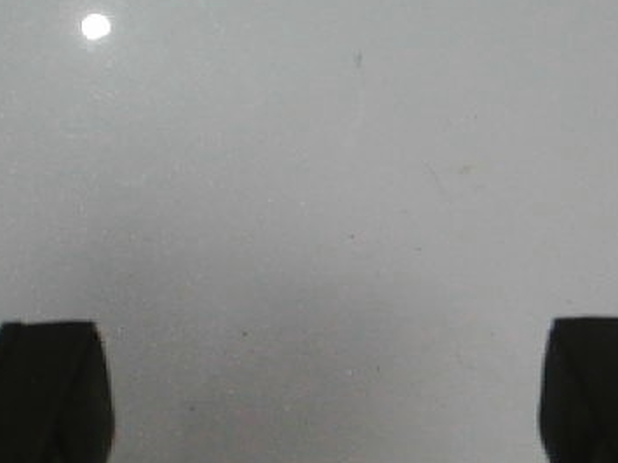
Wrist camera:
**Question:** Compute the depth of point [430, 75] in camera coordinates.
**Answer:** 13.4in.

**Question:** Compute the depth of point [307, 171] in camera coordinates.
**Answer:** 13.0in.

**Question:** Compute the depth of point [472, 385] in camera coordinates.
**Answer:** 12.0in.

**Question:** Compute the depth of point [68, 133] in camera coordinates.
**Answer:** 13.2in.

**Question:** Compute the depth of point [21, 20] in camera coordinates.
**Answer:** 13.8in.

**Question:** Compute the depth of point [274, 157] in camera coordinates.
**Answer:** 13.0in.

